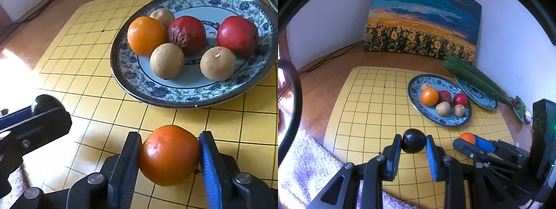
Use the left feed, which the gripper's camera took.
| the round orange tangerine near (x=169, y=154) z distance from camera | 10.0 cm |
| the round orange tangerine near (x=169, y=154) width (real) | 3.0 cm |
